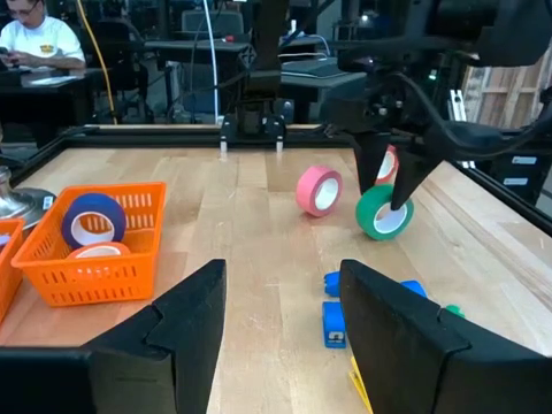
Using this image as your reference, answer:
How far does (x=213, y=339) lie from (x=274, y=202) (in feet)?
1.46

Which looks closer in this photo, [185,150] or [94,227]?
[94,227]

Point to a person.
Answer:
(31, 28)

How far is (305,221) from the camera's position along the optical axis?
486mm

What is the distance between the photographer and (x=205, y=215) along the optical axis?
0.48m

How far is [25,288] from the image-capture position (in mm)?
335

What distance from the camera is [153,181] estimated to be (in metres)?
0.58

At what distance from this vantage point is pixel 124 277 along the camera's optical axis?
1.014 ft

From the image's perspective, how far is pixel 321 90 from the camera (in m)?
1.19

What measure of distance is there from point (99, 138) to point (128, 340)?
0.75 metres

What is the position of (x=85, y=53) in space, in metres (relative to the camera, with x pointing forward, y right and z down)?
(2.238, -1.191, -0.961)

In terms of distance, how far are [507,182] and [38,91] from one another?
5.956ft

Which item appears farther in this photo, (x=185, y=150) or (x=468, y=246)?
(x=185, y=150)

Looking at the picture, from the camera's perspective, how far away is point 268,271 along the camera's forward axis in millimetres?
385

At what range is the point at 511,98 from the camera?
338.3cm

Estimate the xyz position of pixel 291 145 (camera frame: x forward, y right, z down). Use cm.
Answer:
(75.0, 2.9, -12.3)

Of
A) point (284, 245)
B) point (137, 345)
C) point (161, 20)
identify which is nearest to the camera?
point (137, 345)

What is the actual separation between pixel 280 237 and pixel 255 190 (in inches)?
5.38
